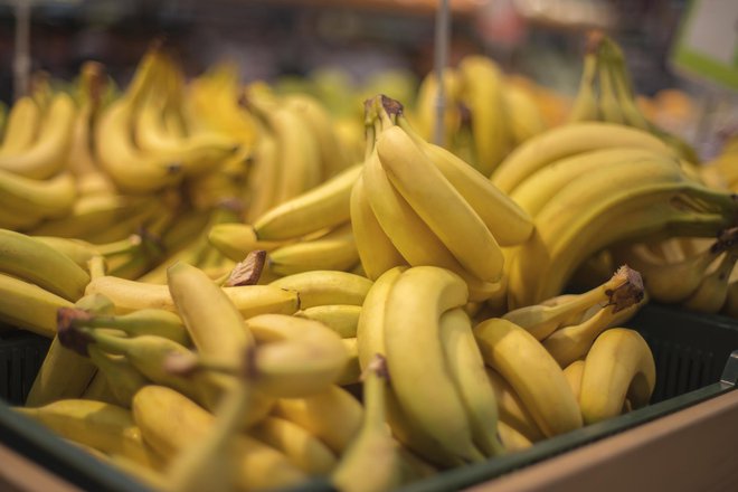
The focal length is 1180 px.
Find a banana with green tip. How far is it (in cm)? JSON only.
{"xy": [530, 375], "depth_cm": 97.2}
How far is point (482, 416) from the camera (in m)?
0.899
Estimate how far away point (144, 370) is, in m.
0.931
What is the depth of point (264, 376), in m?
0.780
